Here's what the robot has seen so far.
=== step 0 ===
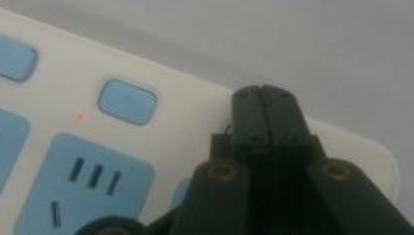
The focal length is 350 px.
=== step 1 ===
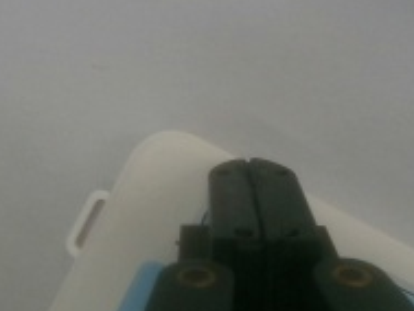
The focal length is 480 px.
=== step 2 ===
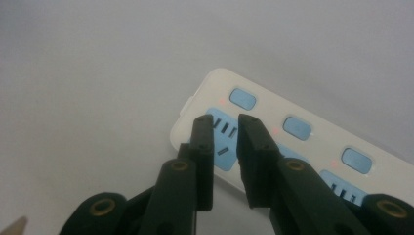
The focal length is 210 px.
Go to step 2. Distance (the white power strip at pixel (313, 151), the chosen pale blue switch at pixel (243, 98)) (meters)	0.058
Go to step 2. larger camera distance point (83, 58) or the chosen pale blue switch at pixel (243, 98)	point (83, 58)
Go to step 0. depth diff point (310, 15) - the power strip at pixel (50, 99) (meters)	0.032
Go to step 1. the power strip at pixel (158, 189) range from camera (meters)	0.117
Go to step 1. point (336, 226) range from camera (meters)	0.115
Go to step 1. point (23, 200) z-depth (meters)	0.146
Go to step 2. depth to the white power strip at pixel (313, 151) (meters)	0.140
